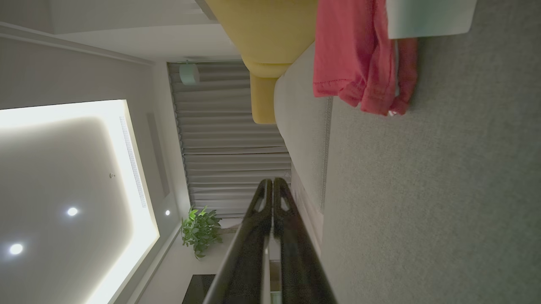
dist the surface at column 351, row 273 to the surface at column 113, row 239 - 3.21 m
the surface at column 347, row 42 z-depth - 0.18 m
camera distance difference the surface at column 113, row 239 vs the surface at column 59, row 140 - 0.66 m
est. distance the surface at column 347, row 42 to the surface at column 368, row 22 - 0.04 m
